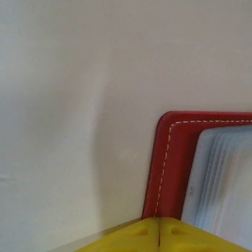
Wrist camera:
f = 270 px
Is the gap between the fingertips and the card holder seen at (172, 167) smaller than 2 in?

yes

